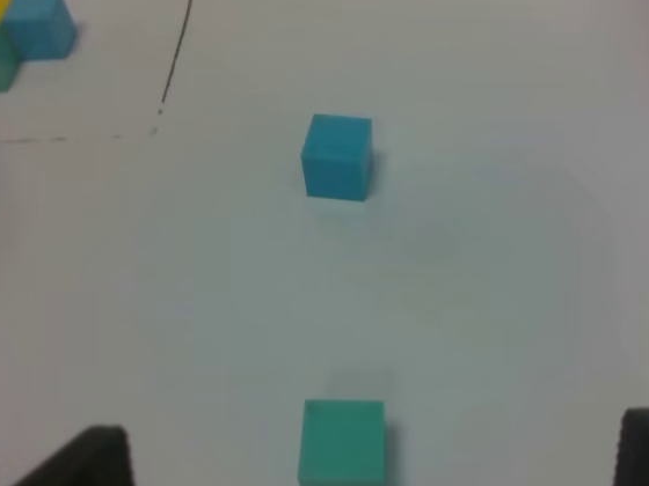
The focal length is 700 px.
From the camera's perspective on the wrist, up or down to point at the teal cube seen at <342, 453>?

down

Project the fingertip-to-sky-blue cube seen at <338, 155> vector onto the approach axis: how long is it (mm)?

about 322 mm

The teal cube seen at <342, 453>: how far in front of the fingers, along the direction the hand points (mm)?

about 159 mm

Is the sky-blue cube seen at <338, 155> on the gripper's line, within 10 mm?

no

